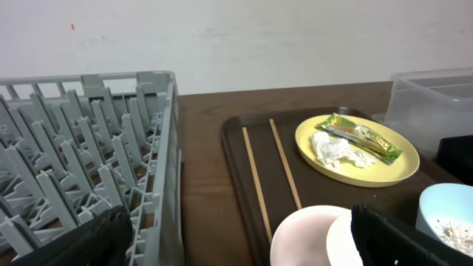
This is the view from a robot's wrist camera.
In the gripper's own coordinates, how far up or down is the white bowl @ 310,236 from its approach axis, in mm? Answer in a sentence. Move 122 millimetres down.
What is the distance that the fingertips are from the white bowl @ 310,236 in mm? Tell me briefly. approx 171 millimetres
